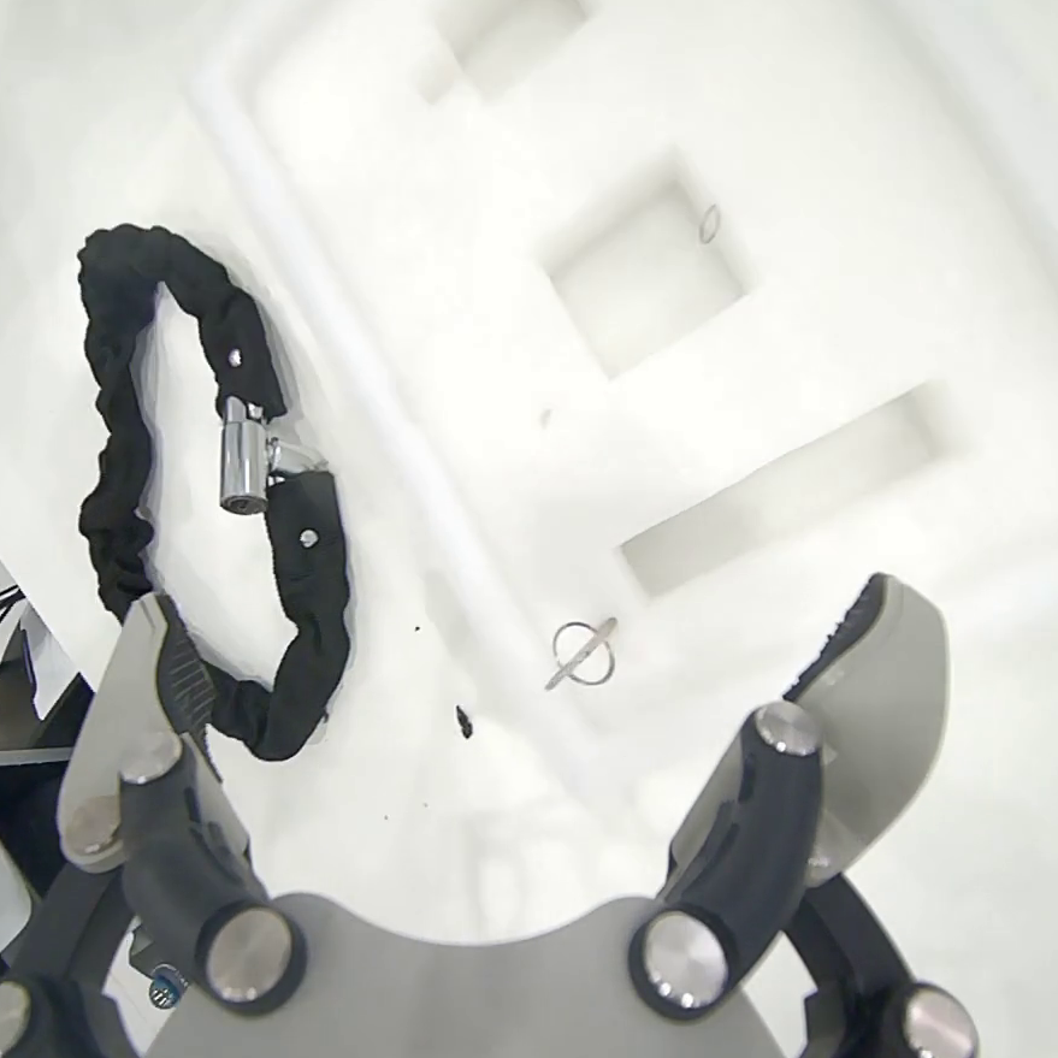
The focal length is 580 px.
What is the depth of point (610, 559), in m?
0.191
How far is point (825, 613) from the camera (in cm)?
17.2
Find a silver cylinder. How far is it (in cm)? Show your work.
Position in the image: (247, 462)
Edge pixels: (243, 515), (246, 405)
Span in the image = sqrt((246 - 243)^2 + (515 - 405)^2) = 110 px
Physical span ≈ 4.8 cm
Distance = focal length * physical span / span in the image = 580 * 4.8 / 110 = 25.3 cm
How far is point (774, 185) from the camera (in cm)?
15.8
